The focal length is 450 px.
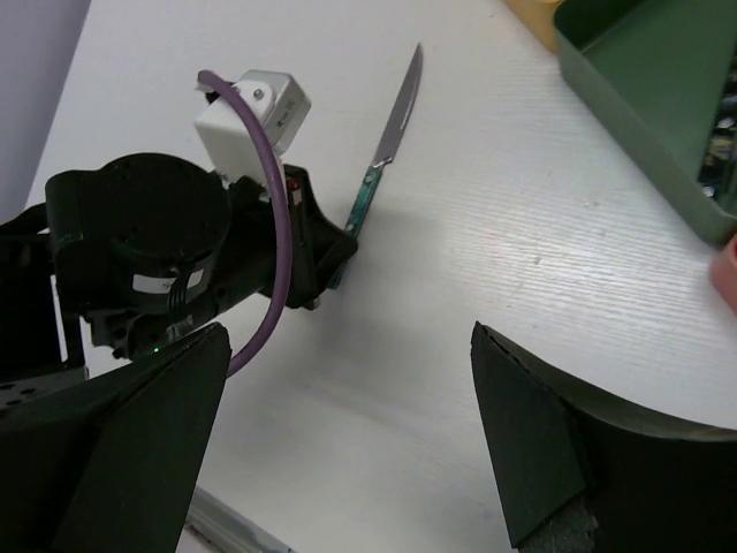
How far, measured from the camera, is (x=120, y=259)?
183mm

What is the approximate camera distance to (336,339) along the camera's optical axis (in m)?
0.39

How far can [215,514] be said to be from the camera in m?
0.42

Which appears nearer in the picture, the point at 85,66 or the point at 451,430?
the point at 451,430

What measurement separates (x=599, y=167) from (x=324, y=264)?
0.710 feet

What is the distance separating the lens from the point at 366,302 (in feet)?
1.27

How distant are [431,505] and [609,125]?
0.991ft

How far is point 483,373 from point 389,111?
0.33 meters

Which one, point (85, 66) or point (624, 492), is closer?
point (624, 492)

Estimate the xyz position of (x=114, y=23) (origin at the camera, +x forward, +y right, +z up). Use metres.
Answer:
(0.653, -0.372, 0.380)

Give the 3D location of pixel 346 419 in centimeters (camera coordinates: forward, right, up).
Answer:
(37.7, -1.9, -11.4)

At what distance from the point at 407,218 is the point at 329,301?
0.10 m

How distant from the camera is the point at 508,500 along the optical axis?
11.1cm

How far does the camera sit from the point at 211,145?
0.882 feet

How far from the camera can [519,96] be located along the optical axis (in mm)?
358

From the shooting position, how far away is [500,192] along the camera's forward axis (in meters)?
0.35

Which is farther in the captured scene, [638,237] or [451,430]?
[451,430]
